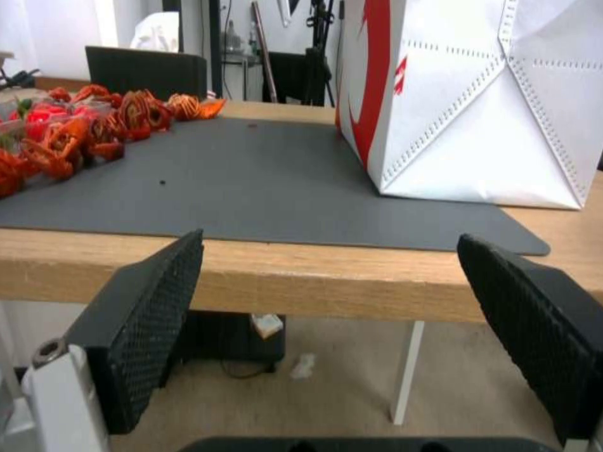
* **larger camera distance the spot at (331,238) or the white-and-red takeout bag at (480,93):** the white-and-red takeout bag at (480,93)
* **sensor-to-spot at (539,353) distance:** 0.079 m
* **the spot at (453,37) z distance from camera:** 0.248 m
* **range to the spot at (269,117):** 0.604 m
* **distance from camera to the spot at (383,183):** 0.279 m
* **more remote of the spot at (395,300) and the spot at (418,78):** the spot at (418,78)
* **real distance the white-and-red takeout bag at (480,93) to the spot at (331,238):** 0.167 m
